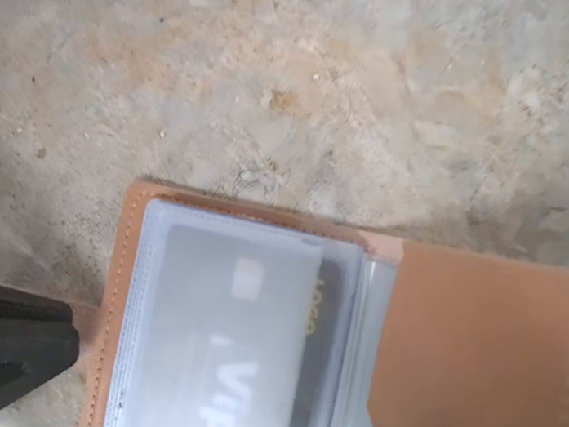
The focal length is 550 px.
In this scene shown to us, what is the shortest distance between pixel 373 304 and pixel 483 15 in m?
0.083

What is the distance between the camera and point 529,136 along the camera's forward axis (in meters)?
0.158

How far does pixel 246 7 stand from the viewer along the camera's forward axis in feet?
0.597

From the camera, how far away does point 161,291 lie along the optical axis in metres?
0.172

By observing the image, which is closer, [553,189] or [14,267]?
[553,189]

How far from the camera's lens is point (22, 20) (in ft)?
0.665

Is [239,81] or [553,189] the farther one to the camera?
[239,81]

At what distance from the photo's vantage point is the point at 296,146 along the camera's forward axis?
0.174 metres

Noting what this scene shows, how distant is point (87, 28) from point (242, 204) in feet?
0.270

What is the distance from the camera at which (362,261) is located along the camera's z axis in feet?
0.521

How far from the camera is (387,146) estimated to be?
0.167 m

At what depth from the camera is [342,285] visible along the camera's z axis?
6.23 inches

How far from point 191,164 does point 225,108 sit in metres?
0.020

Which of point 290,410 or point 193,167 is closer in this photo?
point 290,410

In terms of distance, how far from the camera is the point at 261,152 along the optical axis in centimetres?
17.7

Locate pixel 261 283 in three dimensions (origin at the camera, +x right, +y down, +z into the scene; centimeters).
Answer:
(-0.7, 2.0, 16.3)

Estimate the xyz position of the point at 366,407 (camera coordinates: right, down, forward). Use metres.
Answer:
(0.023, 0.051, 0.151)

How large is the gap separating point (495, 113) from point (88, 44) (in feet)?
0.445

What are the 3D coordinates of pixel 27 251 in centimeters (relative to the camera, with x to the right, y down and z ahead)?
(-9.3, 1.3, 19.5)

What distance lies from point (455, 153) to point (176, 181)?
88mm
